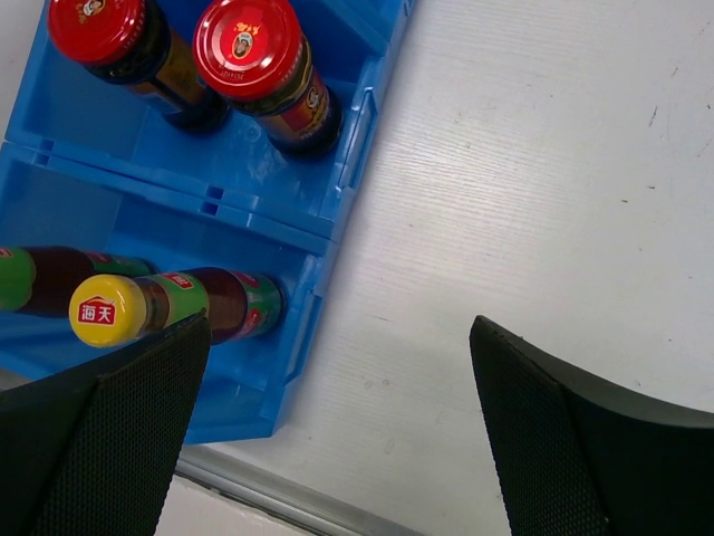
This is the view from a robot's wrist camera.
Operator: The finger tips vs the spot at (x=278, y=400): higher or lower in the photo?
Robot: higher
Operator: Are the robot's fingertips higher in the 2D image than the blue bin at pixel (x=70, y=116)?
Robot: nope
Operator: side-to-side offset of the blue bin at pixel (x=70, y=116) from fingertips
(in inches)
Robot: left 8.7 inches
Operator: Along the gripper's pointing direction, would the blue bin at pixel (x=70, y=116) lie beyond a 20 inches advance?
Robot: nope
